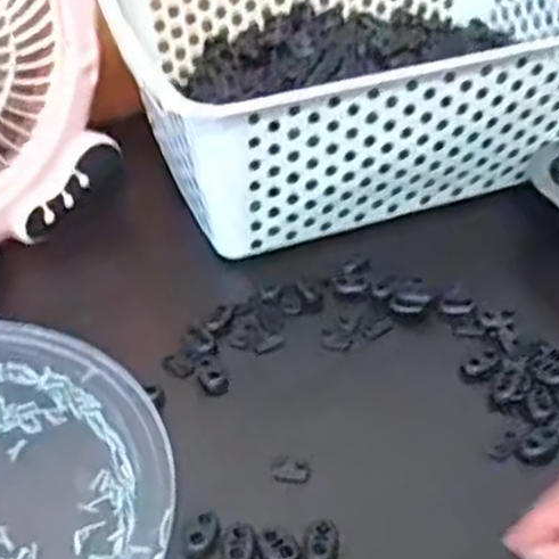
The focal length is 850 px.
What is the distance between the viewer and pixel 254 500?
471 millimetres

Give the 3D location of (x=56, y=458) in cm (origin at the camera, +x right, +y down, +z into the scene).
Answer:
(-10.9, 8.7, 40.7)

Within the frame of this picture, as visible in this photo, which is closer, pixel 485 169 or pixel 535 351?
pixel 535 351

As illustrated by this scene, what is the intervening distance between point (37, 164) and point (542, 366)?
1.058ft

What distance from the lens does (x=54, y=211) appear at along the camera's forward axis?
1.766ft

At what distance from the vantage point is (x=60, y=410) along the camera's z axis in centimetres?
42.9

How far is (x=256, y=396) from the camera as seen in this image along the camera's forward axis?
0.474 meters

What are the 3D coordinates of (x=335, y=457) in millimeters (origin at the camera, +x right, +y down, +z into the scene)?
(31, 99, 470)

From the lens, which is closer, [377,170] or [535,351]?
[535,351]

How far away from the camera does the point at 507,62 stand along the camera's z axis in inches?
19.25

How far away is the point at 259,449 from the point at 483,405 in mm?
126

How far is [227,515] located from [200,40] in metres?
0.354

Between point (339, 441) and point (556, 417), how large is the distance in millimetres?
117

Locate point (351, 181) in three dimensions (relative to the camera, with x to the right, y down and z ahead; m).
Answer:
(0.042, -0.058, 0.507)

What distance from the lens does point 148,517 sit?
37.7 centimetres

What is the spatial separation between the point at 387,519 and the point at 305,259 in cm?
16.3

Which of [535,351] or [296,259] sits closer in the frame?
[535,351]

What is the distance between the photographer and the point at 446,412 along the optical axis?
0.451 meters

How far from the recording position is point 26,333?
466mm

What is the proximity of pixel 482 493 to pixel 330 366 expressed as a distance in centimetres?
10.5

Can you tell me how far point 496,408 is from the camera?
43.7cm
